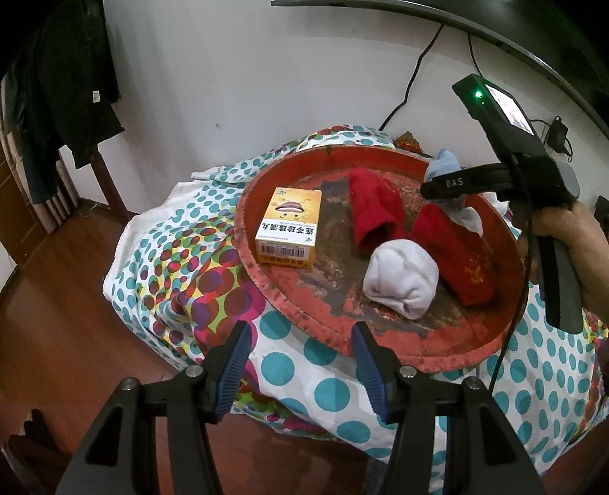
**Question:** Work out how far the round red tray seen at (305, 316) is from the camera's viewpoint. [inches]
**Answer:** The depth is 5.5in.

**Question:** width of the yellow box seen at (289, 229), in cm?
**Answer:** I'd say 5.1cm.

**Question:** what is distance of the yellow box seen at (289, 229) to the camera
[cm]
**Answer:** 20.0cm from the camera.

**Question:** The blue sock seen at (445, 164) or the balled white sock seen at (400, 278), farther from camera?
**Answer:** The blue sock is farther.

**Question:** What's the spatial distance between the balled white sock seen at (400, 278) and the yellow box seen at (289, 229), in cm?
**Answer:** Somewhere around 10.0cm.

